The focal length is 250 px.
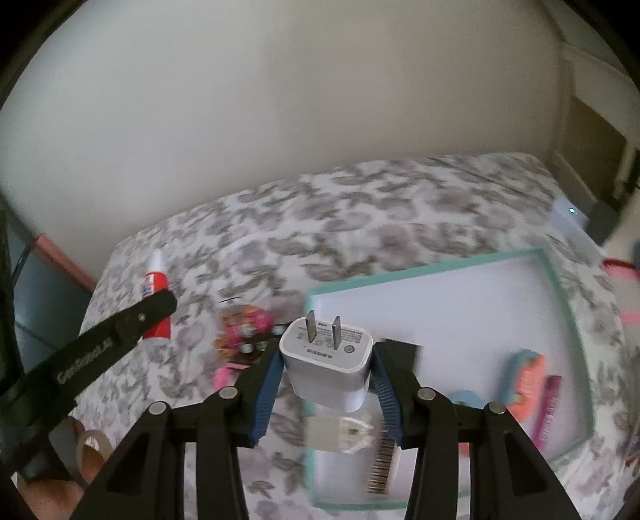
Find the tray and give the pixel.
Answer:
(560, 304)

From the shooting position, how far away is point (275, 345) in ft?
0.35

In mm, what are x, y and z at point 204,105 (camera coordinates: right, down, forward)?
(-238, -351, 353)

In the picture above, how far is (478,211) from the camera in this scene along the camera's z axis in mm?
287

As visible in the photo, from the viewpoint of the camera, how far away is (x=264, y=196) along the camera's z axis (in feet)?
1.48

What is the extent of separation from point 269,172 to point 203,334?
0.36 meters

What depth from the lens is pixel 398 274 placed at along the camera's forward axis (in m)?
0.25

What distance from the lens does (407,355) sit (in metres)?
0.20

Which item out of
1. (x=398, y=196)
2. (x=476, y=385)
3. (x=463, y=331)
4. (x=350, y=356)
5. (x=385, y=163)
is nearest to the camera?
(x=350, y=356)

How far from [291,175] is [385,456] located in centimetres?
50.8

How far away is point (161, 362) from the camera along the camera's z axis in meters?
0.32

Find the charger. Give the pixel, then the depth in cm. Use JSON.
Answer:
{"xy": [328, 366], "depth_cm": 9.5}

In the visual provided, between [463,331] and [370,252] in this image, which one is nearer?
[463,331]

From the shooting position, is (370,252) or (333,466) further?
(370,252)

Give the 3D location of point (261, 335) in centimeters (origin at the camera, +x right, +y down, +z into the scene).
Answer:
(-7.0, 5.9, 26.1)

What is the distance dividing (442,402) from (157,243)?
0.66 meters

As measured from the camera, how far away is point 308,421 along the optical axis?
0.19 metres

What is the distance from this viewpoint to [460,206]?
0.30 meters

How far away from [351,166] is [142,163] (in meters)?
0.53
